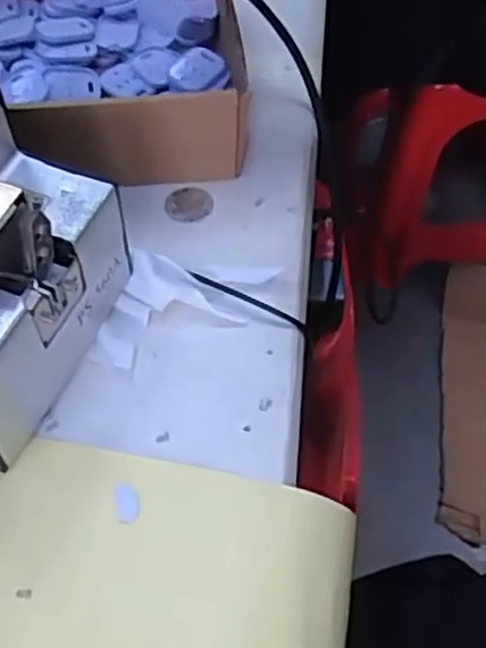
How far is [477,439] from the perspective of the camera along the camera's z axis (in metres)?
1.201

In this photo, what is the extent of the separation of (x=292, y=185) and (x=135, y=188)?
0.326 ft

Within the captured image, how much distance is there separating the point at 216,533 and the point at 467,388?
3.176ft

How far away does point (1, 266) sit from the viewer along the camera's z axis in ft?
1.010

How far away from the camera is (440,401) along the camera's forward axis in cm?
122.0

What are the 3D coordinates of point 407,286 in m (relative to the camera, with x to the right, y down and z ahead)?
(0.281, -0.069, 1.296)

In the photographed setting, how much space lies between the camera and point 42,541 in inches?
13.32

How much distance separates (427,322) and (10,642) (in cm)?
104.3

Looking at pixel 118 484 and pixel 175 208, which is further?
pixel 175 208

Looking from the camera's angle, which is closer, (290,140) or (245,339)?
(245,339)

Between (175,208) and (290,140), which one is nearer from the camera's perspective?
(175,208)

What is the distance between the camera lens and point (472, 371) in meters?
1.259

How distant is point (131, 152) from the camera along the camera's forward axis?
43.1cm

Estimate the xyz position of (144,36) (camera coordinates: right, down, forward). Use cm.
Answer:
(-7.1, -20.7, 51.6)

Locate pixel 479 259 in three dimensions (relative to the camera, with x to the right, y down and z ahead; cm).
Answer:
(40.5, -11.5, 129.3)

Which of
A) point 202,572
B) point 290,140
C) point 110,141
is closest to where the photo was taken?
point 202,572

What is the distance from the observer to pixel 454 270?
130.2 centimetres

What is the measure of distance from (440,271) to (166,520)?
1.040 m

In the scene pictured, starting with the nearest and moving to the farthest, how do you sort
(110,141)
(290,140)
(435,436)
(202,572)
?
1. (202,572)
2. (110,141)
3. (290,140)
4. (435,436)

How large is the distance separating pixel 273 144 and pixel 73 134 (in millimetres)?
141

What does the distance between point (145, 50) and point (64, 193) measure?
218mm

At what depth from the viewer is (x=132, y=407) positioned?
376 mm

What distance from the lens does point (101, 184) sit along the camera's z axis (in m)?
0.349
